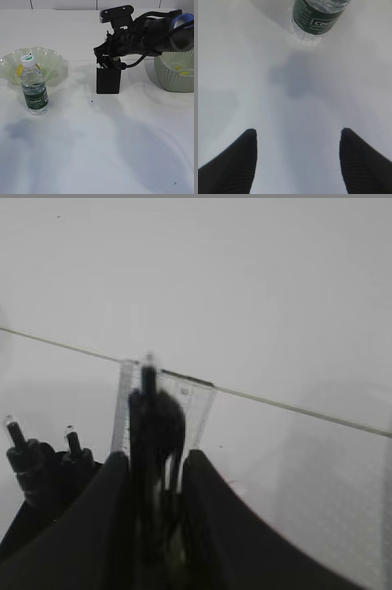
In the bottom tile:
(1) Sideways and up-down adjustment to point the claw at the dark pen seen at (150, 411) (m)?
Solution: 0.001 meters left and 0.020 meters up
